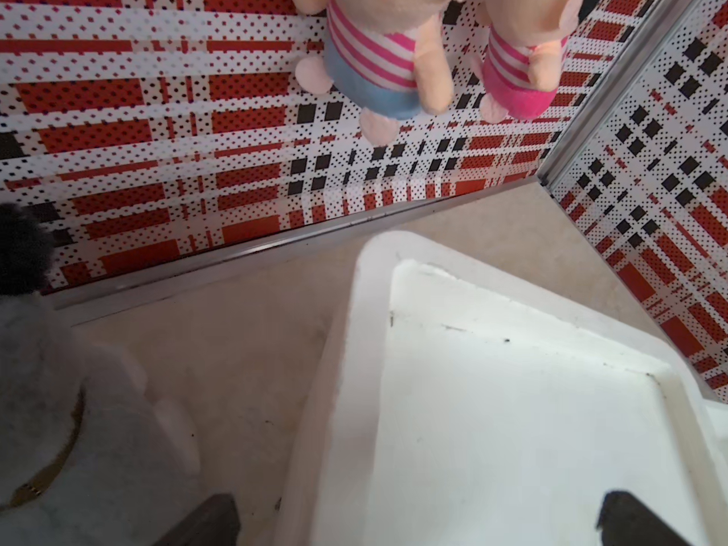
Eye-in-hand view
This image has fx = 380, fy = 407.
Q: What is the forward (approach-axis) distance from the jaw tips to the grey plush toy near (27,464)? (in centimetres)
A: Estimated 6.1 centimetres.
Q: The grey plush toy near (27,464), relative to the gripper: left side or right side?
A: It's left for the grey plush toy near (27,464).
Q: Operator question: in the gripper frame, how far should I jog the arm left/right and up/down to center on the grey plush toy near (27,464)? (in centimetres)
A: You'd move 17.7 centimetres to the left and 5.4 centimetres down.
